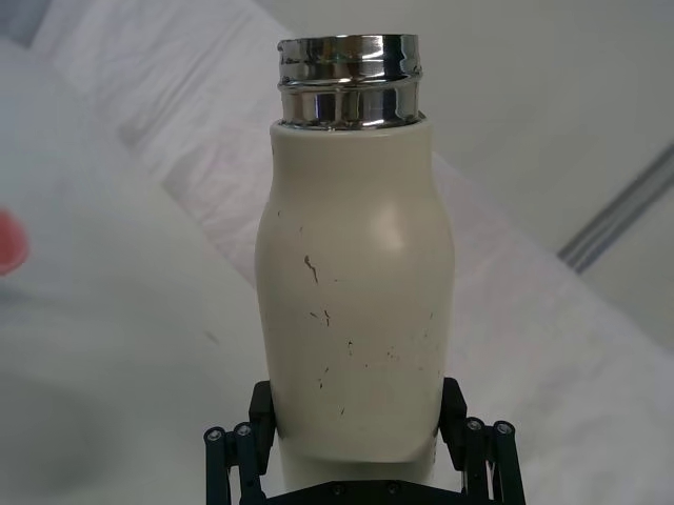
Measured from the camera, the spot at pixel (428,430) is 15 cm away.
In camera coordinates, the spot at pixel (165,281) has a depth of 43 cm.
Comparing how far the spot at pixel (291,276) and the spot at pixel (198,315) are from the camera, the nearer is the spot at pixel (291,276).
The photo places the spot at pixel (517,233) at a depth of 54 cm.
